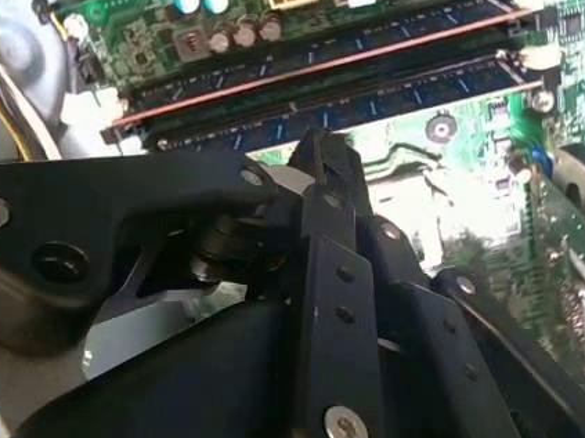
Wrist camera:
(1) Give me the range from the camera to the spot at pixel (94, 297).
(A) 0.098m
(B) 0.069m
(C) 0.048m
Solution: B
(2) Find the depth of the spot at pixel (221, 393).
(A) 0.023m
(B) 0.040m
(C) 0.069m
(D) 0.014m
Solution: C
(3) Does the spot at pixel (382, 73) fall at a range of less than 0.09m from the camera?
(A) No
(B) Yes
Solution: A
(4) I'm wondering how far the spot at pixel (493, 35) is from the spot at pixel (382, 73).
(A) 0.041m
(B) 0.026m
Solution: A
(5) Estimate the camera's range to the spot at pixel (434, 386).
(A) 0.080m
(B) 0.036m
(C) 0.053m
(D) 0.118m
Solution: A
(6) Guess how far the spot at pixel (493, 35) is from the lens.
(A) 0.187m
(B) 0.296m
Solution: A
